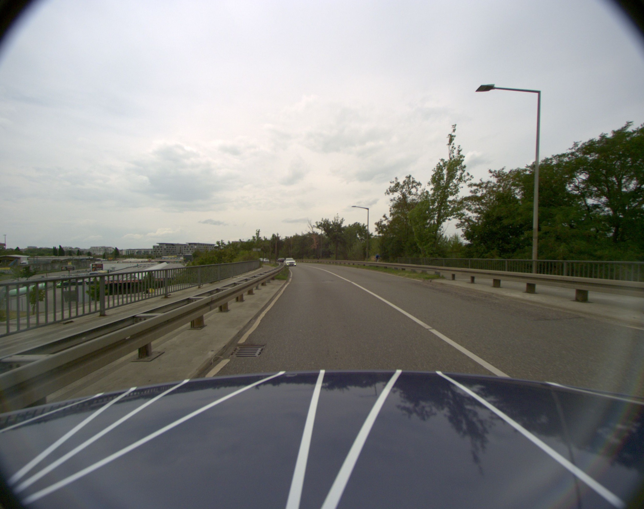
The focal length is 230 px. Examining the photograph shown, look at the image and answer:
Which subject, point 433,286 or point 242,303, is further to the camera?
point 433,286

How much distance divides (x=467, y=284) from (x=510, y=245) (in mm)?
9091

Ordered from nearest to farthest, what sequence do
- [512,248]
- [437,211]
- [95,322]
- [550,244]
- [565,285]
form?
[95,322] < [565,285] < [550,244] < [512,248] < [437,211]

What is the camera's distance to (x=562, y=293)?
7228 millimetres

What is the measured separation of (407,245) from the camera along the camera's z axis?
23948mm

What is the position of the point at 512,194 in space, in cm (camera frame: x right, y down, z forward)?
(1409, -464, 1686)

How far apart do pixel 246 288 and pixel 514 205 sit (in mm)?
15642

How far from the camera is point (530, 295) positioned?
6998mm

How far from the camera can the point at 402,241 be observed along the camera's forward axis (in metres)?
29.0

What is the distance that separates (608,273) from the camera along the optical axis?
858cm

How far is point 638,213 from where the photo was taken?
10.4 meters

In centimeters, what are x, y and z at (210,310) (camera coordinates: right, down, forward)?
(-228, 109, 459)

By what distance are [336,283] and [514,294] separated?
723 centimetres

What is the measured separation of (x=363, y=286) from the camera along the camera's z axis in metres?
10.8

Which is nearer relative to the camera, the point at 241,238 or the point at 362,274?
the point at 362,274

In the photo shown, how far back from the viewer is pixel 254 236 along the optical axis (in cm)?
6801

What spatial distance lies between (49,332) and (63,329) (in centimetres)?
52

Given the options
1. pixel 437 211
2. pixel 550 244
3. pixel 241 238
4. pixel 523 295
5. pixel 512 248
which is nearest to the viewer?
pixel 523 295

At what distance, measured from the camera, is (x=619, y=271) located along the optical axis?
7.81 metres

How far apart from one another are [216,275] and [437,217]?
55.9 feet

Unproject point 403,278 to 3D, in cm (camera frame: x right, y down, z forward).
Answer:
(470, 129, 1324)

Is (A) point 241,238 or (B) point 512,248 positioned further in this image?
(A) point 241,238

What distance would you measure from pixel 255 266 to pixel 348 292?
16.9 m
